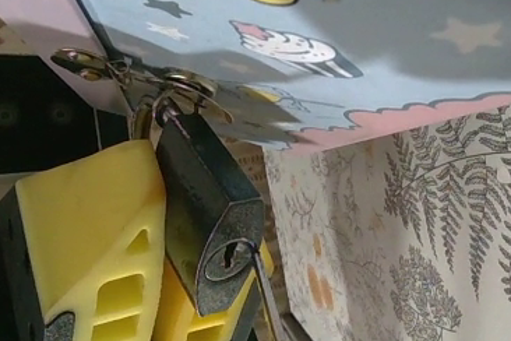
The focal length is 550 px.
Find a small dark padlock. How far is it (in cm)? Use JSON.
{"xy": [214, 207], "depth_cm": 9.9}
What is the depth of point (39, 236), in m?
0.117
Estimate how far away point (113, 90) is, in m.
0.134
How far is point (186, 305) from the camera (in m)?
0.132
